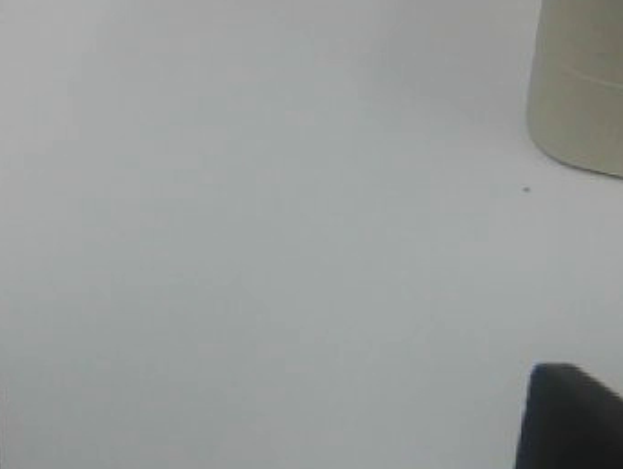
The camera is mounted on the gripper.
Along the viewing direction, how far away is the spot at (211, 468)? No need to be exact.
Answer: About 0.36 m from the camera.
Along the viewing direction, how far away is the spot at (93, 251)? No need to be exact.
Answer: About 0.43 m from the camera.
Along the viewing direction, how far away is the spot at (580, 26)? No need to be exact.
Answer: About 0.39 m from the camera.
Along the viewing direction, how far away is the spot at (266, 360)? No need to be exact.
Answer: About 0.39 m from the camera.
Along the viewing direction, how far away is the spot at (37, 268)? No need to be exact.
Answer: About 0.42 m from the camera.
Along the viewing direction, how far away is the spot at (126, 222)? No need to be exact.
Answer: About 0.44 m from the camera.
